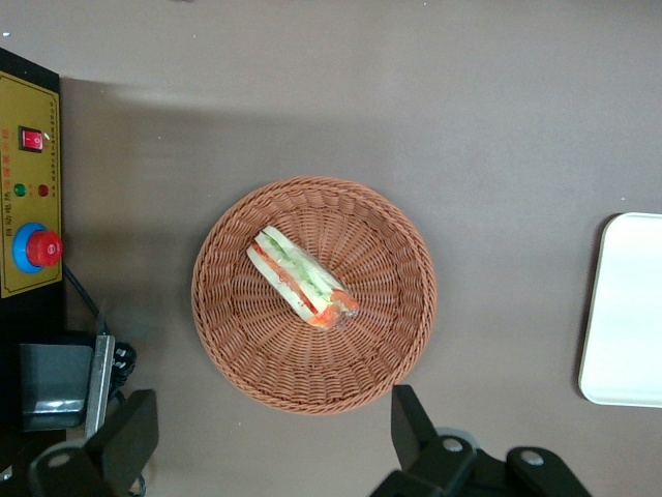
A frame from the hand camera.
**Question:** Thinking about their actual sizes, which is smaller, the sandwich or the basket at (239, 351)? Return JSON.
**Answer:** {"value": "sandwich"}

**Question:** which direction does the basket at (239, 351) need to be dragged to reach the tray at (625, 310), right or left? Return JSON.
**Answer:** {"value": "right"}

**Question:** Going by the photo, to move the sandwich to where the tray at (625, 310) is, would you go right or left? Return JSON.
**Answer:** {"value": "right"}

